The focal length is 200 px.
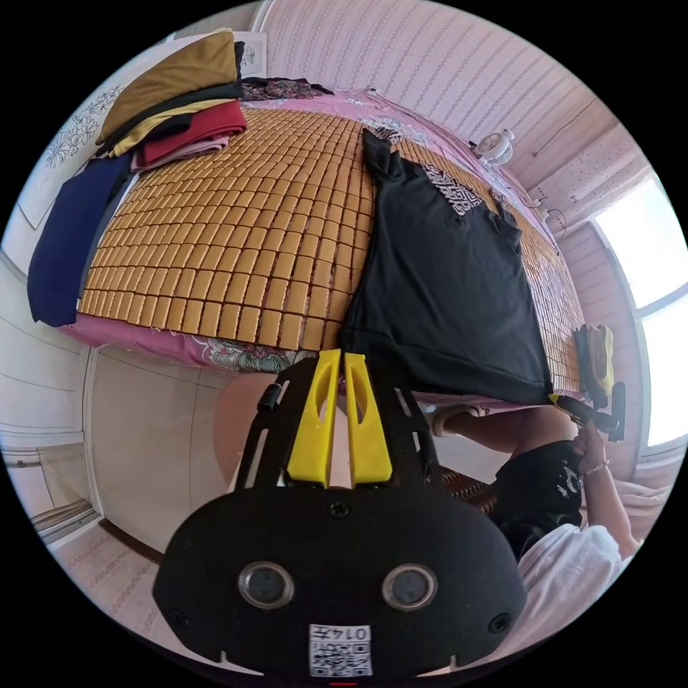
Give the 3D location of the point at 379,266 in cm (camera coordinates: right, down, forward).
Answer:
(5.4, -13.6, 30.7)

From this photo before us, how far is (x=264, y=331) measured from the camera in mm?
251

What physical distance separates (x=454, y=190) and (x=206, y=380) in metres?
1.169

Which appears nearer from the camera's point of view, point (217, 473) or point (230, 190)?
point (230, 190)

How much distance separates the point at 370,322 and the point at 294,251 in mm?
158

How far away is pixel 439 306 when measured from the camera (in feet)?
1.074

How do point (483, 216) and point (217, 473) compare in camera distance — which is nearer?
point (483, 216)

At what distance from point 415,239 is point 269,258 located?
10.84 inches

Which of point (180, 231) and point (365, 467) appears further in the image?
point (180, 231)

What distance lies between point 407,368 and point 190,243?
401mm

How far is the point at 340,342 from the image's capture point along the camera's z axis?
270 mm

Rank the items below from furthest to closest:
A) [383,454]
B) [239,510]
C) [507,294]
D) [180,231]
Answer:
[507,294] → [180,231] → [383,454] → [239,510]

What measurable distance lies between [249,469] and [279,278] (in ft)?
0.847

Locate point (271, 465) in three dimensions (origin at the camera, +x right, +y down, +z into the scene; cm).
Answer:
(-2.6, 3.9, 6.1)

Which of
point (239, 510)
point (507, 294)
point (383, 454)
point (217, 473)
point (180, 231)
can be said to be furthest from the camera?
point (217, 473)

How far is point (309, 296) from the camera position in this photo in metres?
0.272

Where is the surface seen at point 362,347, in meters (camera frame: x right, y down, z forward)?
(0.023, -0.005, 0.272)

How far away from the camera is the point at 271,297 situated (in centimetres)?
25.6

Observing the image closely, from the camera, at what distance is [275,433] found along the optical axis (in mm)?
72

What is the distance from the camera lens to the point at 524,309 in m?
0.421

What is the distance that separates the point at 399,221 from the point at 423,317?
0.211m

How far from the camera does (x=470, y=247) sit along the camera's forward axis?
40.7 centimetres

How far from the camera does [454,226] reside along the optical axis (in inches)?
16.17
